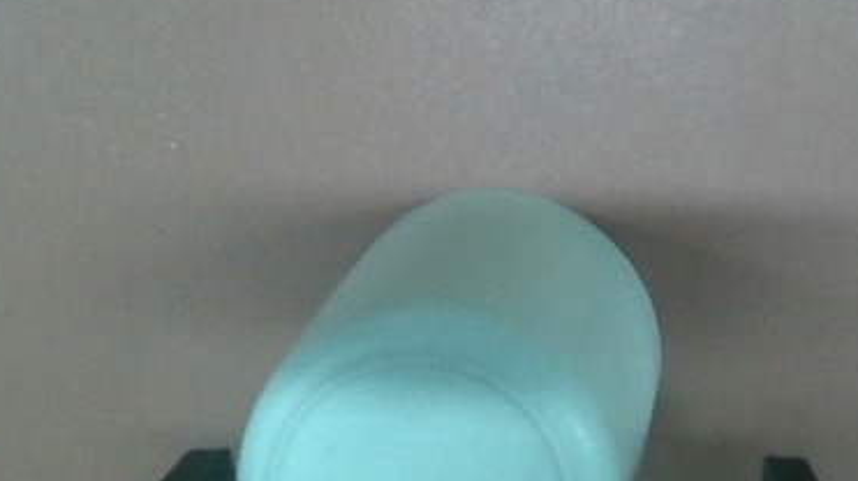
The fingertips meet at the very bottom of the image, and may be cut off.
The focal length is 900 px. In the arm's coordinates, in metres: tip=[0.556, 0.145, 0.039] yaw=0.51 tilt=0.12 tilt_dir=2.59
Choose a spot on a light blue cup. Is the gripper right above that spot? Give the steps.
Light blue cup: at (445, 440)
Spot straight below the gripper: (506, 479)
Error right in the picture: about -0.003 m
Error up in the picture: about 0.022 m
Picture right, in the arm's axes = (cos(yaw), sin(yaw)) = (cos(0.51), sin(0.51)) = (0.873, 0.488)
Picture up, in the arm's axes = (-sin(yaw), cos(yaw)) = (-0.488, 0.873)
Move = error right * picture right + error up * picture up = -0.003 * (0.873, 0.488) + 0.022 * (-0.488, 0.873) = (-0.013, 0.018) m
New position = tip + move = (0.556, 0.145) + (-0.013, 0.018) = (0.543, 0.163) m
Length of the move = sqrt((-0.013)^2 + 0.018^2) = 0.022 m
Lined up (within 0.02 m)? 0.022 >= 0.02, so no
